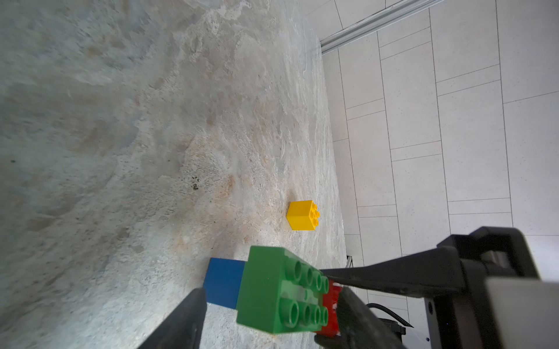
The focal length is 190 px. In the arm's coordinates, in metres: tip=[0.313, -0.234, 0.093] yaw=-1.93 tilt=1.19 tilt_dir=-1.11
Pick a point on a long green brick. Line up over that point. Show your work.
Long green brick: at (272, 290)
Spot straight below the gripper: (271, 293)
Error right in the picture ≈ -0.016 m
Error up in the picture ≈ 0.005 m
Picture right, in the arm's axes = (cos(yaw), sin(yaw)) = (cos(-1.93), sin(-1.93)) = (-0.352, -0.936)
Picture up, in the arm's axes = (-sin(yaw), cos(yaw)) = (0.936, -0.352)
Move = error right × picture right + error up × picture up = -0.016 × (-0.352, -0.936) + 0.005 × (0.936, -0.352) = (0.010, 0.013) m
Goal = tip + move = (0.313, -0.234) + (0.010, 0.013) = (0.323, -0.221) m
Length of the move = √(0.010² + 0.013²) = 0.016 m
Already lined up (within 0.02 m)? 0.016 < 0.02, so yes
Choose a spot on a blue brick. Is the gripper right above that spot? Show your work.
Blue brick: at (223, 283)
Spot straight below the gripper: (271, 293)
Error right in the picture ≈ 0.028 m (as if seen from straight overhead; perspective puts the point's pixel left of the landing spot)
Error up in the picture ≈ -0.006 m (as if seen from straight overhead; perspective puts the point's pixel above the landing spot)
Picture right, in the arm's axes = (cos(yaw), sin(yaw)) = (cos(-1.93), sin(-1.93)) = (-0.352, -0.936)
Picture up, in the arm's axes = (-sin(yaw), cos(yaw)) = (0.936, -0.352)
Move = error right × picture right + error up × picture up = 0.028 × (-0.352, -0.936) + (-0.006) × (0.936, -0.352) = (-0.015, -0.024) m
Goal = tip + move = (0.313, -0.234) + (-0.015, -0.024) = (0.298, -0.258) m
Length of the move = √((-0.015)² + (-0.024)²) = 0.028 m
Lined up (within 0.02 m)? 0.028 ≥ 0.02, so no
